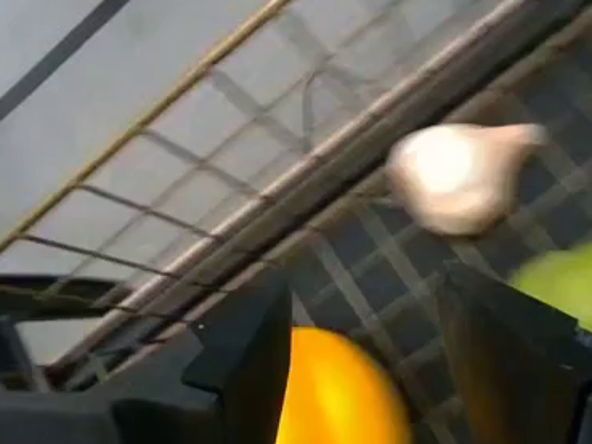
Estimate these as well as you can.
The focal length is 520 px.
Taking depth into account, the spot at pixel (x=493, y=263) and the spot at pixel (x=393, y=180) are 6.1 centimeters apart.
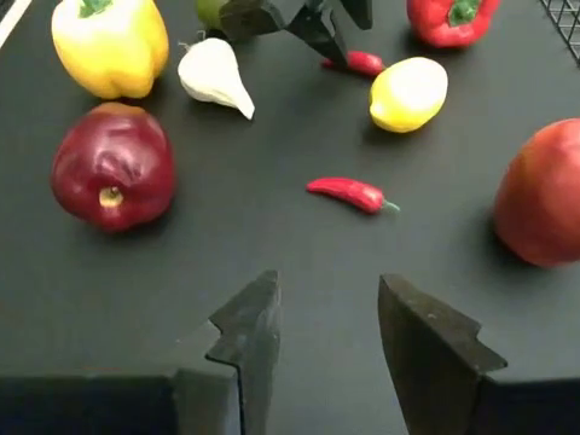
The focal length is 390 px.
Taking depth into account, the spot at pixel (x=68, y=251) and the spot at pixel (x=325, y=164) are 18.7 centimeters apart.
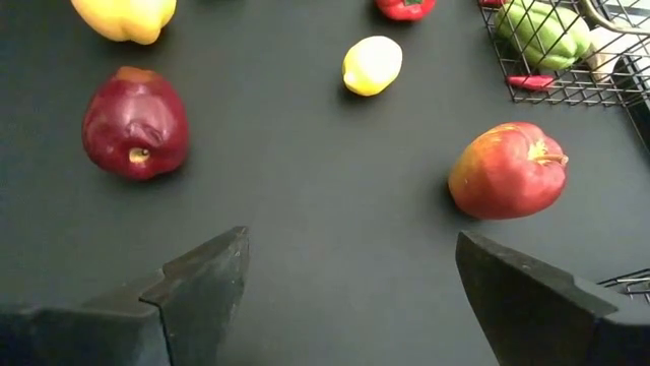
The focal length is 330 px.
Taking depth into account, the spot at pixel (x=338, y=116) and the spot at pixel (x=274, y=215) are 11.7 centimeters apart.
